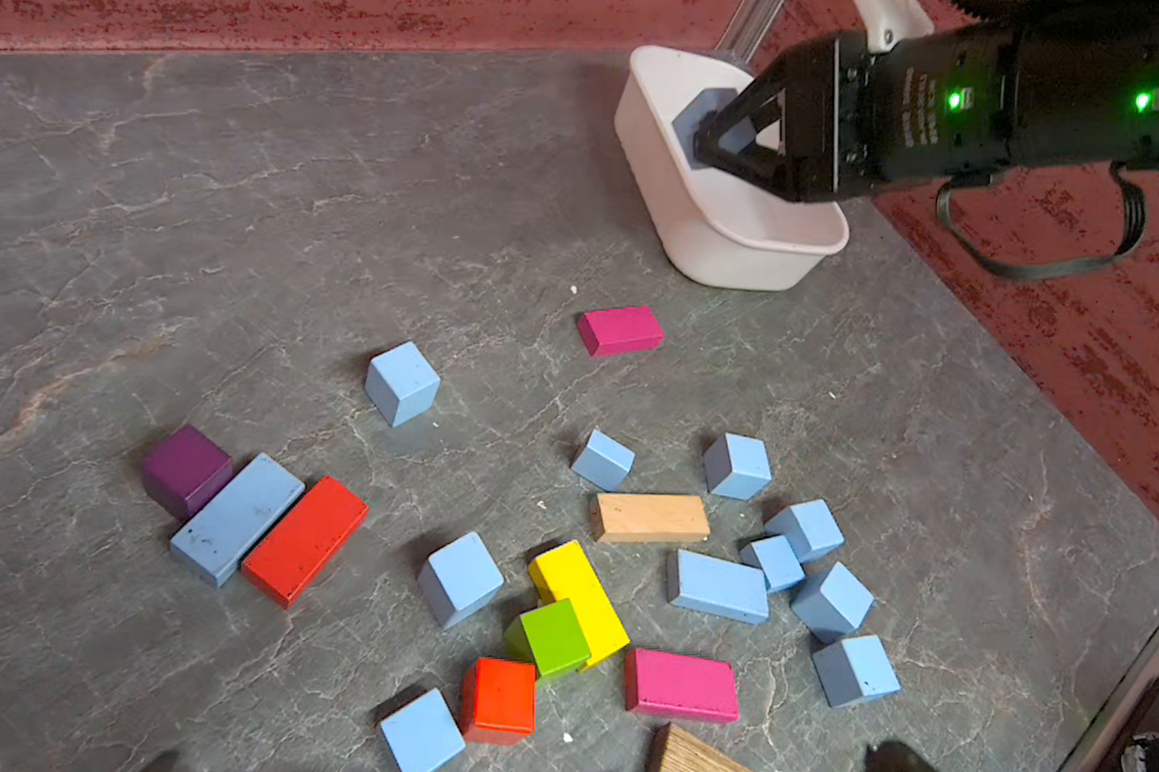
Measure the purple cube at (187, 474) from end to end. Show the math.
Real span ≈ 3.5 cm
Edge pixels: (157, 444), (211, 498)
Span in pixels = √((211 - 157)² + (498 - 444)²) = 76 px
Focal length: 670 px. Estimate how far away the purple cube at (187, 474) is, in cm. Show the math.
Distance = focal length · real span / span in pixels = 670 · 3.5 / 76 = 30.9 cm
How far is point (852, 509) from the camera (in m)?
0.499
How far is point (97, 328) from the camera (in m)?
0.376
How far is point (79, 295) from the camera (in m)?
0.382
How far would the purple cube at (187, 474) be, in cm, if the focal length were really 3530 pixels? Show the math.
Distance = focal length · real span / span in pixels = 3530 · 3.5 / 76 = 162.6 cm
